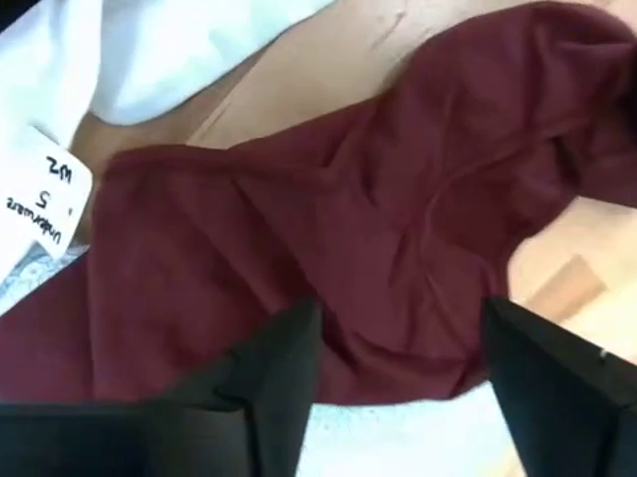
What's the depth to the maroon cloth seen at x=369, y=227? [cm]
The maroon cloth seen at x=369, y=227 sits about 16.2 centimeters away.
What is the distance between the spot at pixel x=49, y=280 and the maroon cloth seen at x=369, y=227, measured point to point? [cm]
11.3 centimeters or so.
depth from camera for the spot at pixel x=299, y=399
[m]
Somewhere near 0.082 meters.
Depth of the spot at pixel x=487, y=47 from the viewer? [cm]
That's 17.9 centimeters.
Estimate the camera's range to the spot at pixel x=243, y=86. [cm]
Around 19.3 centimeters.
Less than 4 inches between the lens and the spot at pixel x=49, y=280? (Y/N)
N
